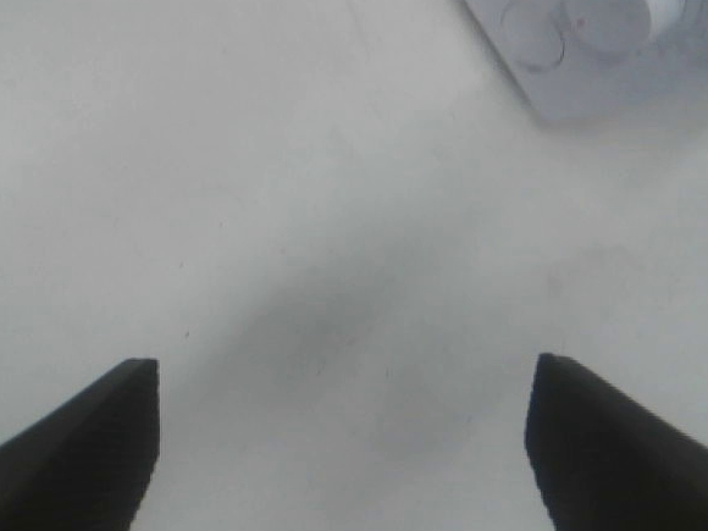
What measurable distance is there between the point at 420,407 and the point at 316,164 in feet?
0.453

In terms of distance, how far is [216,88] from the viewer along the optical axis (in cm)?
28.2

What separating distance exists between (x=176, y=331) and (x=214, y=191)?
0.221ft

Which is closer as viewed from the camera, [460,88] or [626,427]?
[626,427]

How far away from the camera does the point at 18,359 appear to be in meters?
0.262

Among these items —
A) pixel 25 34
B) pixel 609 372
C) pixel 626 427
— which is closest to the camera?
pixel 626 427

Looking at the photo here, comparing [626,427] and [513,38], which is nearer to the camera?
[626,427]

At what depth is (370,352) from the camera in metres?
0.314

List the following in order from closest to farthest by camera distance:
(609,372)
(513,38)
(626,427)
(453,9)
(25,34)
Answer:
(626,427), (25,34), (513,38), (453,9), (609,372)

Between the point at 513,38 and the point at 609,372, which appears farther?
the point at 609,372

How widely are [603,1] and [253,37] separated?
155mm

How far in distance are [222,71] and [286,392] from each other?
15.7 centimetres

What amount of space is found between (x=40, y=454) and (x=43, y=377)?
0.680 ft

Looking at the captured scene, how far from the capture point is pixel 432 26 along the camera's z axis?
0.316 metres

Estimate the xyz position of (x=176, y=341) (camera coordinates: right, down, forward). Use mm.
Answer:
(-82, 35, 282)

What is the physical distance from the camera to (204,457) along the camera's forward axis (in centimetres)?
29.0

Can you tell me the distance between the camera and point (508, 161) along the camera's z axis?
0.336 m

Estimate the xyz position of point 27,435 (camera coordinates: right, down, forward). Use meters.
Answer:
(-0.046, 0.024, 0.088)

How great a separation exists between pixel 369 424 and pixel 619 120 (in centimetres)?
22.7

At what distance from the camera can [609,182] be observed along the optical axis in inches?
14.15

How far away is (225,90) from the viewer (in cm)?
28.3

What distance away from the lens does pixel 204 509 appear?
29.2 cm

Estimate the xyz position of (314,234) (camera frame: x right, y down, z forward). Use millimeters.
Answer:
(-20, -15, 301)
